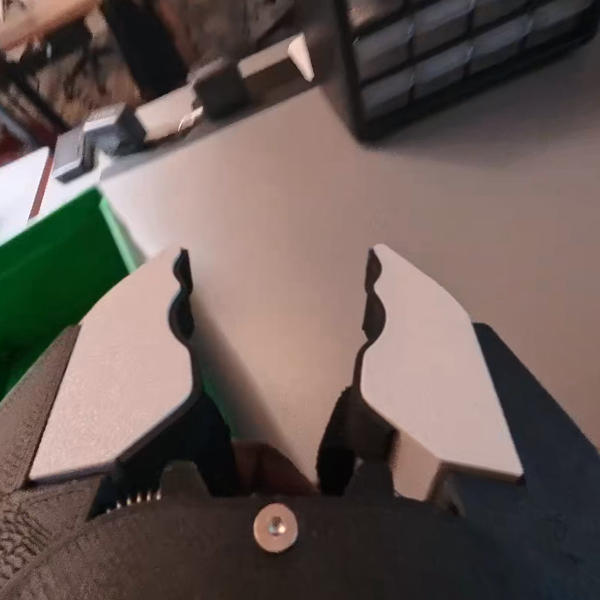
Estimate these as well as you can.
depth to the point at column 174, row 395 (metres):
0.073
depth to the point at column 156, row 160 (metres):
0.516
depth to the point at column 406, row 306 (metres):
0.097
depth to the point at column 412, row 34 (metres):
0.325
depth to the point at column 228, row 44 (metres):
2.427
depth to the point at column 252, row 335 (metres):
0.319
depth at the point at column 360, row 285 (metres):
0.315
